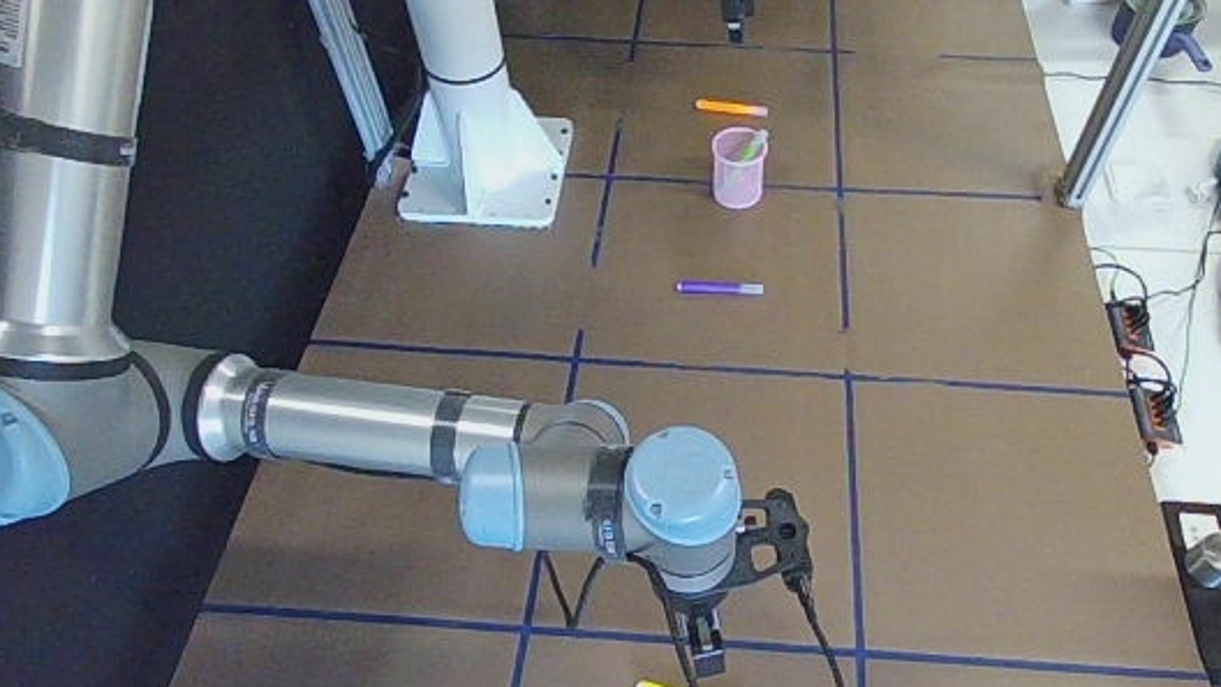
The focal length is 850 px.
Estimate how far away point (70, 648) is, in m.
0.948
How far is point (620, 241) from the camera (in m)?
1.395
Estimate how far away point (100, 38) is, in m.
0.553
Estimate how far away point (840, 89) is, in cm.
162.8
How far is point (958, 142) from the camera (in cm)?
154.5
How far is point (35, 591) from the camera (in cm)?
88.3
